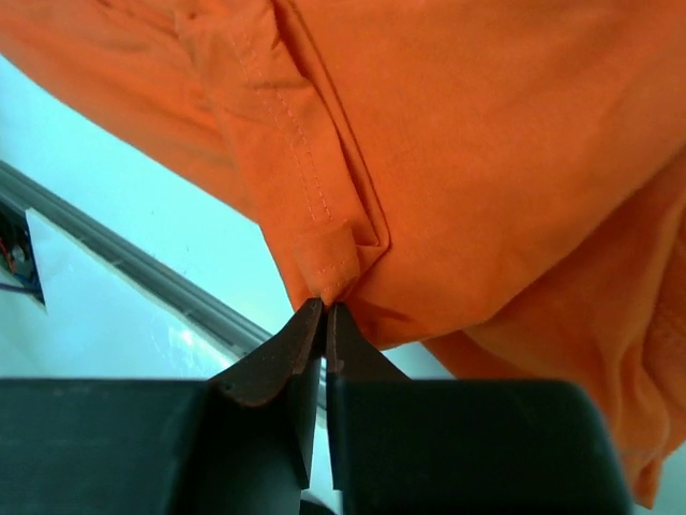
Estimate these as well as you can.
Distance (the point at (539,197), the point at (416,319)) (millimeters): 63
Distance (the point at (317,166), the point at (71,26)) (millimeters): 207
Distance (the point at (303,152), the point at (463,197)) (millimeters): 70
